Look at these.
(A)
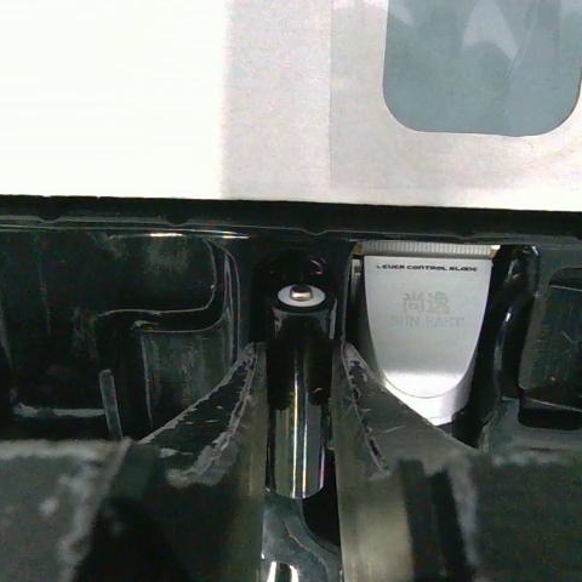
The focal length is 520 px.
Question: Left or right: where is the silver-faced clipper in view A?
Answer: right

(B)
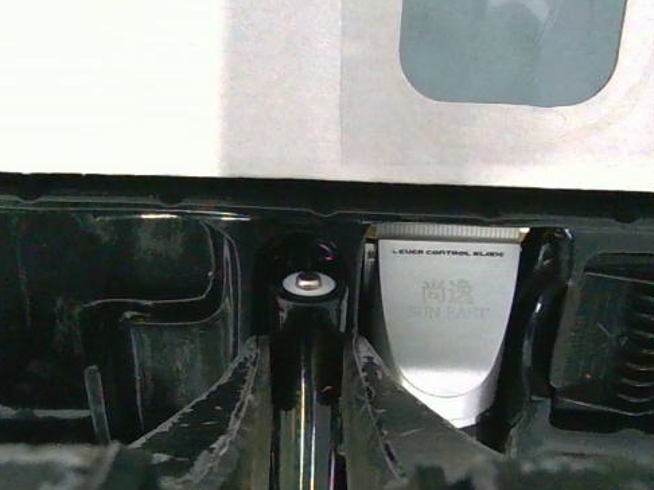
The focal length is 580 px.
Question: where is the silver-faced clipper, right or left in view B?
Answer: right

